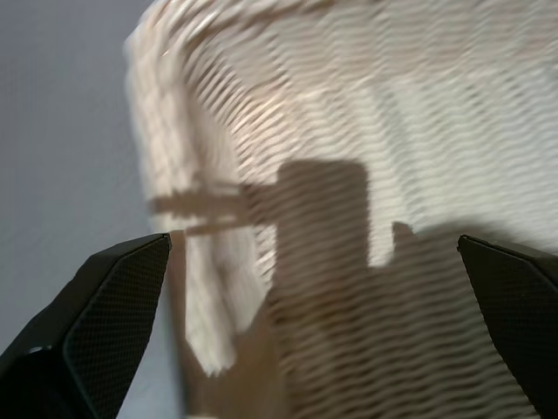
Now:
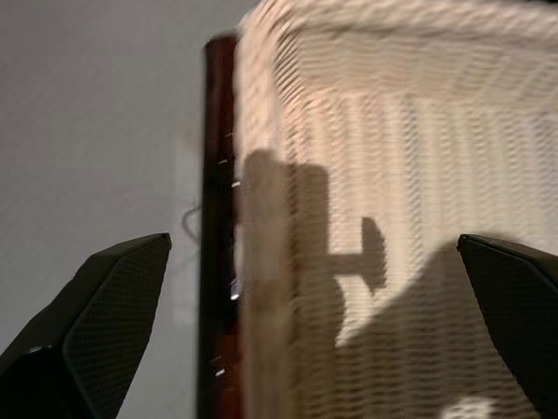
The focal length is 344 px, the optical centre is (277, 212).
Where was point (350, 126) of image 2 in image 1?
[314, 132]
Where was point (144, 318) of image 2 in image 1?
on the gripper
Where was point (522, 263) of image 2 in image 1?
on the gripper
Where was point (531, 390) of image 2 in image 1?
on the gripper
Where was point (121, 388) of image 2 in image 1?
on the gripper
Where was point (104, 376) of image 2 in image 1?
on the gripper
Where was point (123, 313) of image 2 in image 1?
on the gripper
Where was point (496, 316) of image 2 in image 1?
on the gripper
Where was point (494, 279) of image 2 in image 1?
on the gripper
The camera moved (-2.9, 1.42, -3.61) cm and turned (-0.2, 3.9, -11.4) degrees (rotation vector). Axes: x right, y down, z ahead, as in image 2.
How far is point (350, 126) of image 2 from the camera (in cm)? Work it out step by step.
Same point in image 1: (314, 132)
Lens distortion: small
With the camera's turn undone = (314, 132) rotated by (0.2, -3.9, 11.4) degrees = (306, 138)
Parallax in x = 306 − 350 = -44 px
Pixels from centre = 306 − 277 = 29 px
Depth = (focal length × move right − pixels from centre × move ahead) / parallax = (344 × (-2.9) − 29 × (-3.61)) / (-44) = (-997.6 − (-104.69)) / (-44) = -892.91 / (-44) = 20.3 cm
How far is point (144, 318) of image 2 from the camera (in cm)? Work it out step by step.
Same point in image 1: it moves with the camera, so can't triangulate
Estimated depth ≈ 8.9 cm
